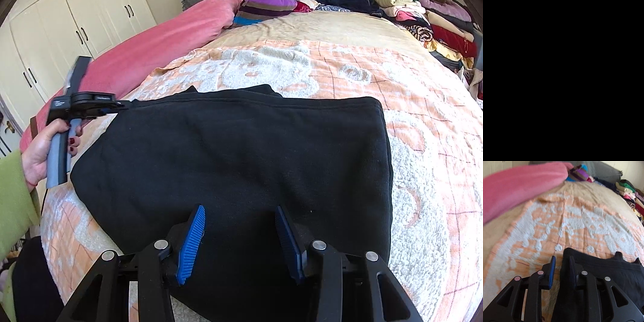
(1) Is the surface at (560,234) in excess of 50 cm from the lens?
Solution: No
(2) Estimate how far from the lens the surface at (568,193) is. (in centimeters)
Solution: 37.2 cm
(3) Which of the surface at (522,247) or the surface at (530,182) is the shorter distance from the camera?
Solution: The surface at (522,247)
